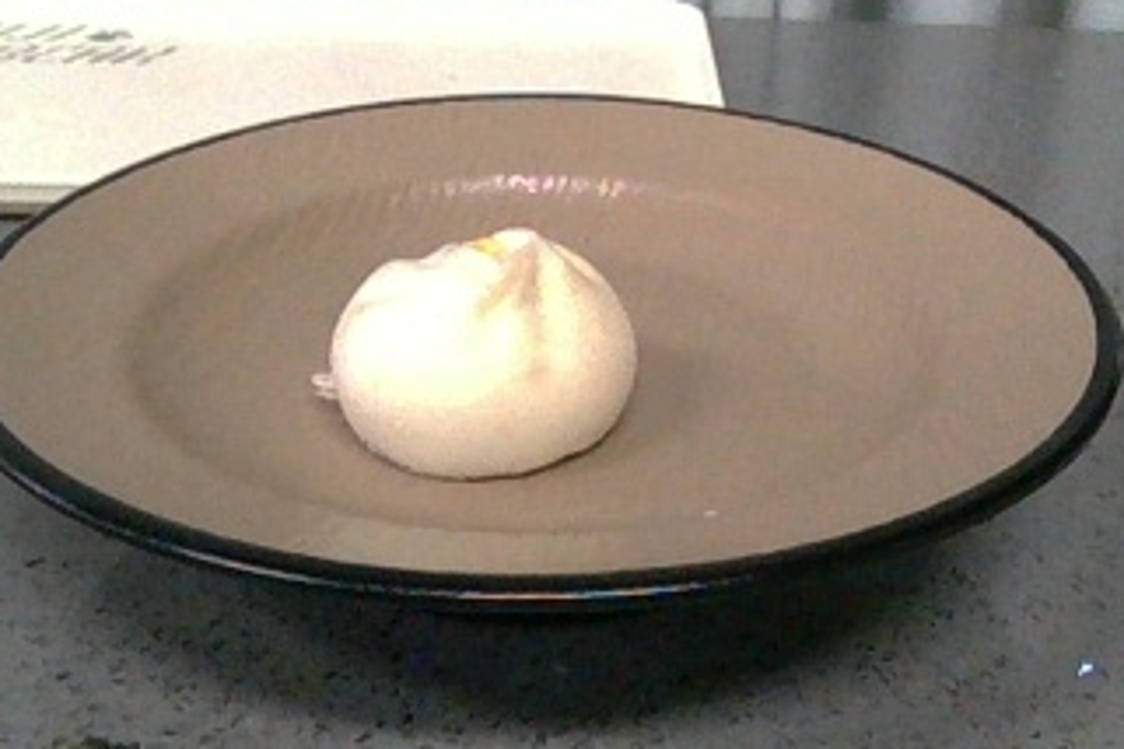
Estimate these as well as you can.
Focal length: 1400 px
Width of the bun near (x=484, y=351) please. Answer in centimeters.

5.7 centimetres.

